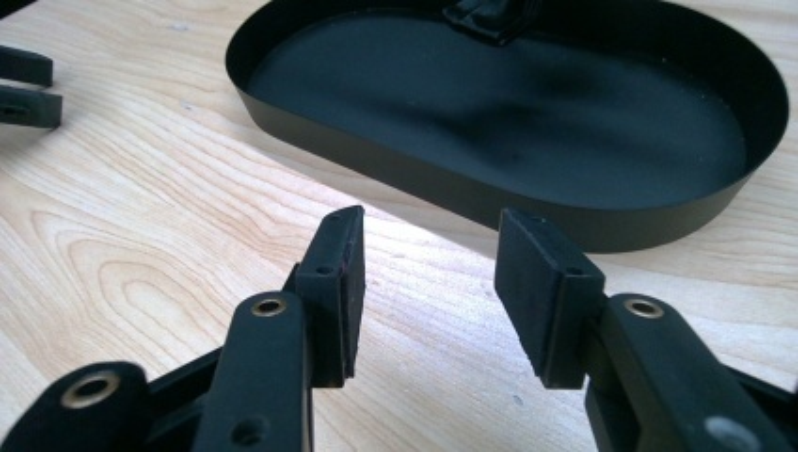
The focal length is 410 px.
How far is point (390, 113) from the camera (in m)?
0.236
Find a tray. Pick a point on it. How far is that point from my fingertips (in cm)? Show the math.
Where the fingertips would meet: at (430, 249), depth ≈ 11.2 cm
Tray: at (311, 132), depth ≈ 21.0 cm
Ahead = object depth - fingertip depth = 21.0 - 11.2 = 9.8 cm
Right of the fingertips ≈ -5.3 cm
Down from the fingertips ≈ -5.4 cm
Distance = √(ahead² + right² + down²) = √(9.8² + (-5.3)² + (-5.4)²) = 12.4 cm
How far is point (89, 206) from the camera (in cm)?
23.1
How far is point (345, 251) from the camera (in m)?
0.084
